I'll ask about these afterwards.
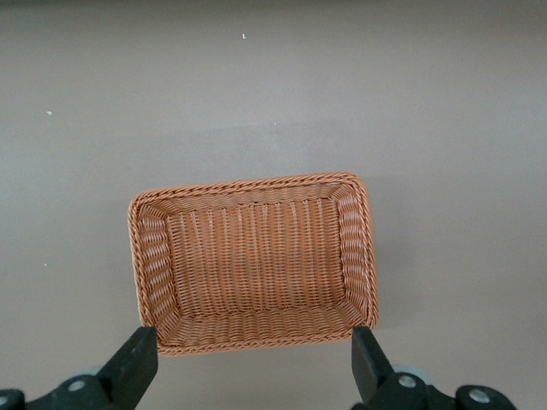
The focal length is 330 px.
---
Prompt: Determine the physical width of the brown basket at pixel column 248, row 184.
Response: About 23.8 cm.

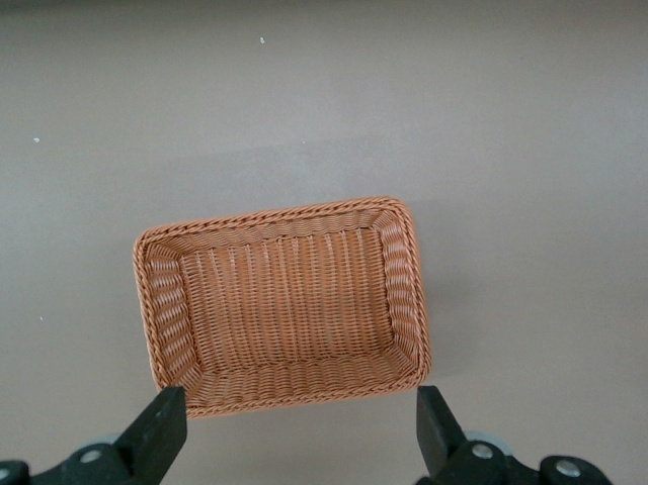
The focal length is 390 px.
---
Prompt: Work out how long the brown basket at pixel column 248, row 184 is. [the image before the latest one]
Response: About 33.9 cm.

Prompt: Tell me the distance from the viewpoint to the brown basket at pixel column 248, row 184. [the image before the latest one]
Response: About 46.5 cm.

